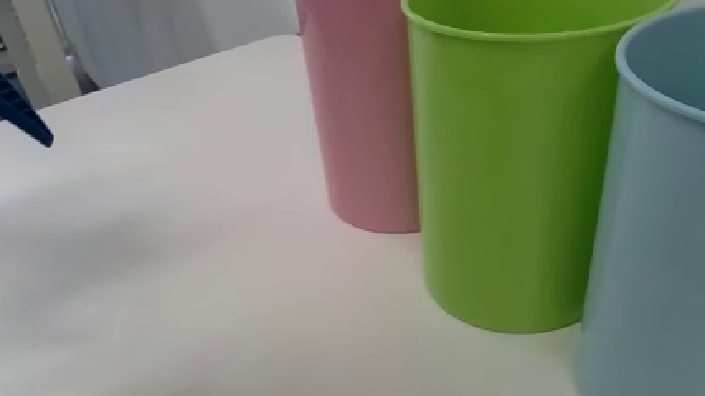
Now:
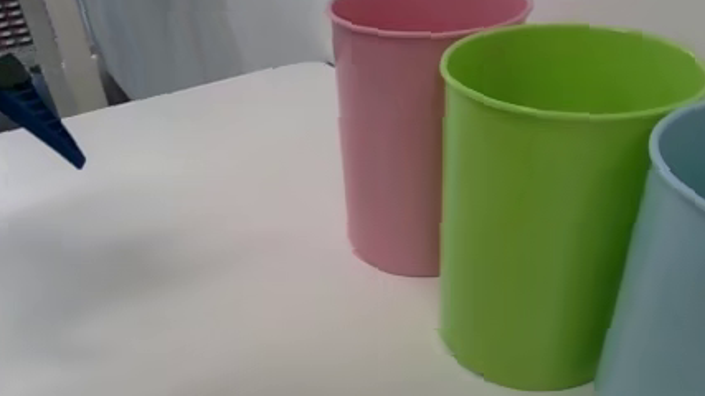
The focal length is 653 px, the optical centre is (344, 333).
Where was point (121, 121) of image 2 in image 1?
[93, 108]
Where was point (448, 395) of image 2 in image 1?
[438, 343]
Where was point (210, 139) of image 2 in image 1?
[184, 117]
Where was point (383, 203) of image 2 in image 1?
[360, 159]
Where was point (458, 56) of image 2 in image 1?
out of view
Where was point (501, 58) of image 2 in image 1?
out of view
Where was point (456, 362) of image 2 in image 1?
[444, 311]
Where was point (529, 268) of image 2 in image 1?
[507, 203]
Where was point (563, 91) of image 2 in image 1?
[531, 26]
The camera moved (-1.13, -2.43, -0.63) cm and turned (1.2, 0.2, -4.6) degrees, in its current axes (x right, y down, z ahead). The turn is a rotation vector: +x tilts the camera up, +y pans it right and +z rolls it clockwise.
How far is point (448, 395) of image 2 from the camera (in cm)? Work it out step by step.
Match in image 1: (438, 343)
Lens distortion: small
Without the rotation = (438, 343) rotated by (-1.2, -0.2, 4.6) degrees = (434, 364)
Disparity in y = 364 - 395 = -31 px
Pixels from centre = 364 - 333 = 31 px
Depth = (focal length × move down - pixels from centre × move ahead) / disparity = (653 × (-2.43) - 31 × (-0.63)) / (-31) = (-1586.79 - (-19.53)) / (-31) = -1567.26 / (-31) = 50.6 cm
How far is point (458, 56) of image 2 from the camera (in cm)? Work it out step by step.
Match in image 1: out of view, so can't triangulate
Estimated depth ≈ 45.3 cm
